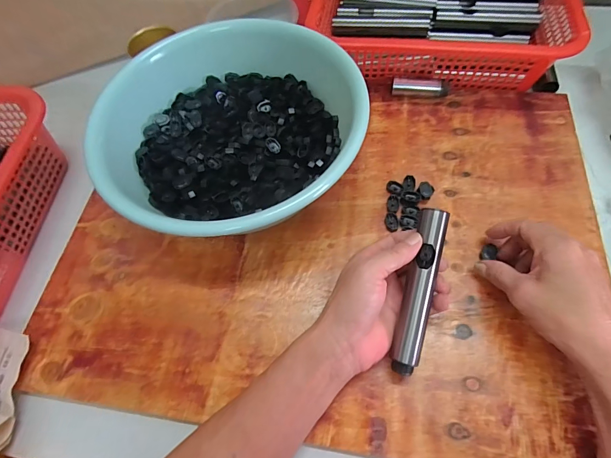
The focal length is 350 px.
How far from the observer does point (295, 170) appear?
0.41 metres

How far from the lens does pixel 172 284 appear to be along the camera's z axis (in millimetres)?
381

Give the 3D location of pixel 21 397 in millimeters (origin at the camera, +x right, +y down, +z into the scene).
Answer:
(-277, 165, 345)

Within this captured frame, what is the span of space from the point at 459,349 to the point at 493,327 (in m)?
0.04

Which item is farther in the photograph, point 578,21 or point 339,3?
point 339,3

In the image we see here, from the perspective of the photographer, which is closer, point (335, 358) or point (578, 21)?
point (335, 358)

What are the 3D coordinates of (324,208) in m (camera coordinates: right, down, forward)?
(0.022, -0.024, 0.420)

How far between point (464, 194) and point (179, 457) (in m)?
0.38

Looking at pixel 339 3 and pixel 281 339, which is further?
pixel 339 3

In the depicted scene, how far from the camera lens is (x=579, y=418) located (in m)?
0.31

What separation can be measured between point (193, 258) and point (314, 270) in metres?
0.14

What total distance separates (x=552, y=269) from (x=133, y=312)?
15.74 inches

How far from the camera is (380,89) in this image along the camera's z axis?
1.646ft

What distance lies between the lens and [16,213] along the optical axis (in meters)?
0.40

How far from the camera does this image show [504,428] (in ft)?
1.01

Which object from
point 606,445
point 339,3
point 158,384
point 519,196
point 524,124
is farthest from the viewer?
point 339,3

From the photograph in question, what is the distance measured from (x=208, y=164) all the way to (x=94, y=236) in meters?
0.16

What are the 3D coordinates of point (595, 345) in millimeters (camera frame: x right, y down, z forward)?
(217, 87, 264)

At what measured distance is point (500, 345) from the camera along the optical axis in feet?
1.11

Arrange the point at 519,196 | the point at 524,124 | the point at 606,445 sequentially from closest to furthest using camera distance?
the point at 606,445 < the point at 519,196 < the point at 524,124

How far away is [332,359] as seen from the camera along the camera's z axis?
0.29 m

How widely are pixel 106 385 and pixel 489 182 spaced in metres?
0.47

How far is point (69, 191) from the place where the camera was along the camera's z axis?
19.48 inches
